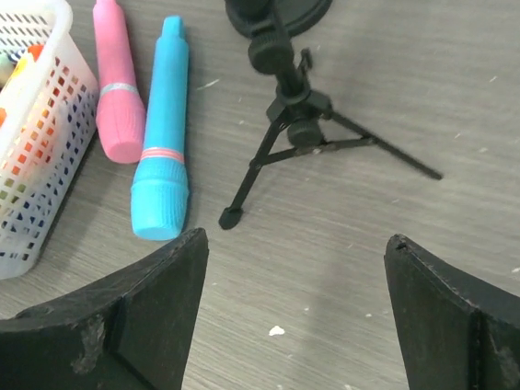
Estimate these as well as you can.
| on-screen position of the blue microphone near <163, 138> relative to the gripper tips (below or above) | Above. |
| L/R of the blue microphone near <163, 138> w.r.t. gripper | Left. |
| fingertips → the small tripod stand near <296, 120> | 5.1 in. |
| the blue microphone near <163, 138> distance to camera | 13.1 in. |
